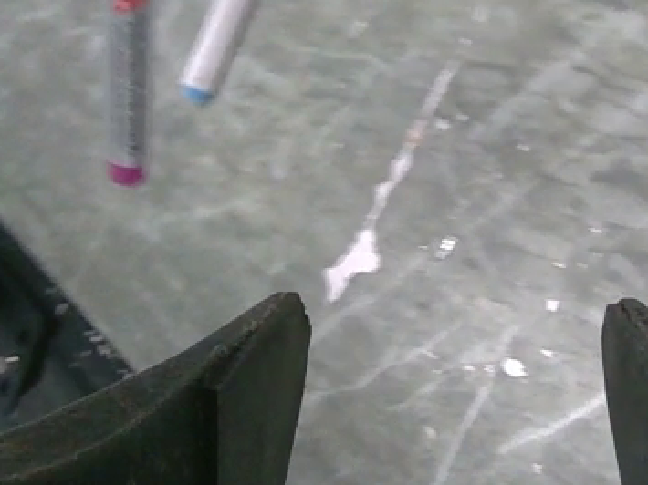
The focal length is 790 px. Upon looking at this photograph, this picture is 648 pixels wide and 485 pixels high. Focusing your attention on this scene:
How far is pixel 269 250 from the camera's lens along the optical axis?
36.5 cm

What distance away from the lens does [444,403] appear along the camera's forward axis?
1.014ft

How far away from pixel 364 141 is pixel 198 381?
0.232 meters

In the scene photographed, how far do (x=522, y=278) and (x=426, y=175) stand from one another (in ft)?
0.187

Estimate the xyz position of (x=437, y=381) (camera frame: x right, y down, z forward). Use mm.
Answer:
(45, 55, 310)

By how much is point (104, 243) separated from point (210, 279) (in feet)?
0.256

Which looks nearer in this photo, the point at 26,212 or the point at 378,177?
the point at 378,177

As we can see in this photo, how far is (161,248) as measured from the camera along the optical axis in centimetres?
41.0

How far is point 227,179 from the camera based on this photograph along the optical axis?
1.243ft

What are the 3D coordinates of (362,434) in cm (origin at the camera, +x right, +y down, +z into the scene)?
(1.7, 8.0, 33.5)

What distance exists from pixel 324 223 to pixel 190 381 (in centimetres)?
23.9

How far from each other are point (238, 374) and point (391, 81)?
226 mm

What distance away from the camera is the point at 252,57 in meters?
0.366

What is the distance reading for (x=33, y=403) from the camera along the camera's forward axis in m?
0.473

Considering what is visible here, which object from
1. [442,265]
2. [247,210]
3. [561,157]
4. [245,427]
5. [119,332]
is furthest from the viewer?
[119,332]

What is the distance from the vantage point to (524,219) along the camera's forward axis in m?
0.284

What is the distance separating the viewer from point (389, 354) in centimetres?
32.5

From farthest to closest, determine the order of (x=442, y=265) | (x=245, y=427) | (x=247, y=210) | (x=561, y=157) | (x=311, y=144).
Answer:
1. (x=247, y=210)
2. (x=311, y=144)
3. (x=442, y=265)
4. (x=561, y=157)
5. (x=245, y=427)

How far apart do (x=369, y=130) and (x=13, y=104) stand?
248 mm

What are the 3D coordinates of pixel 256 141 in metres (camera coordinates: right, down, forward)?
(-0.029, -0.046, 0.367)

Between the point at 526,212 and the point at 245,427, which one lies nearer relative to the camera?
the point at 245,427

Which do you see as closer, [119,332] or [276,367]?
[276,367]

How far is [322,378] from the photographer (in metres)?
0.348
